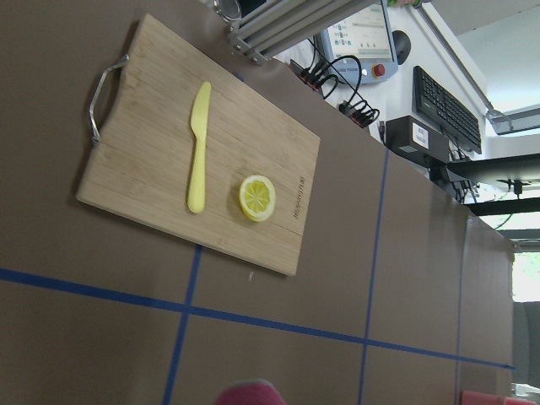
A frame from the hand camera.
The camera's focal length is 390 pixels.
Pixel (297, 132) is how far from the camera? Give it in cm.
The camera is 63.0 centimetres from pixel (297, 132).
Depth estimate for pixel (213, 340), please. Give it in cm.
That's 51.3 centimetres.
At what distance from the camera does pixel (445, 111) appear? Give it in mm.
Around 1247 millimetres.
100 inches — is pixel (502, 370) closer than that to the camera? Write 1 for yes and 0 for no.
1
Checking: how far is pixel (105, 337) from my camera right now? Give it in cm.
Maybe 42.4 centimetres.
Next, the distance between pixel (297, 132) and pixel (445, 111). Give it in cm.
82.3 centimetres or so.
